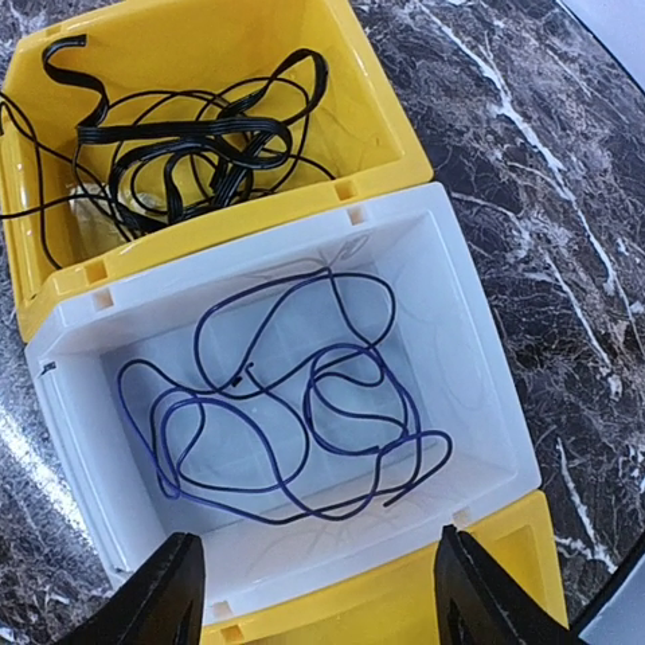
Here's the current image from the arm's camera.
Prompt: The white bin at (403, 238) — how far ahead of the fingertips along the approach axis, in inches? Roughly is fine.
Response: around 4 in

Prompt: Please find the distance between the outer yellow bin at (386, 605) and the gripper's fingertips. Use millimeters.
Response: around 157 mm

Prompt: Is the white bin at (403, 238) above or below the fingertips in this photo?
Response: above

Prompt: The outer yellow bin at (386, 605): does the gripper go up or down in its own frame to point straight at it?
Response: down

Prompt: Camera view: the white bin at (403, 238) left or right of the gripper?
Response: right

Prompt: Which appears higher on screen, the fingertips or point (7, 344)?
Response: point (7, 344)

